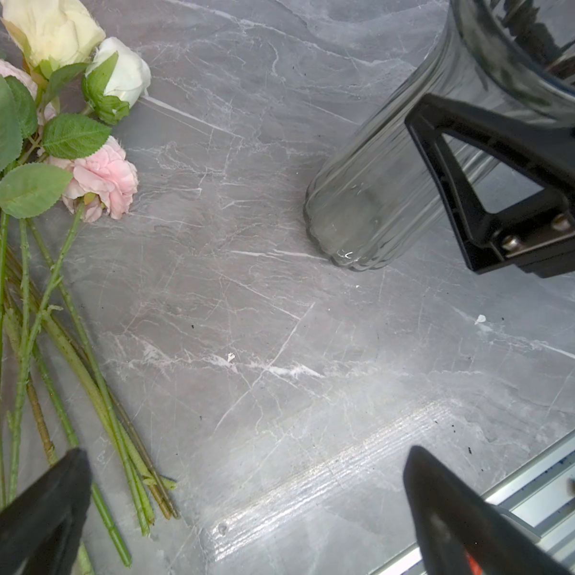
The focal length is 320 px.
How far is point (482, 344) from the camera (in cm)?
31.5
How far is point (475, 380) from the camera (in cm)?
30.7
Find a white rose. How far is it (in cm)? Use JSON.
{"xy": [118, 78], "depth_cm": 27.6}
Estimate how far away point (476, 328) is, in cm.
31.8
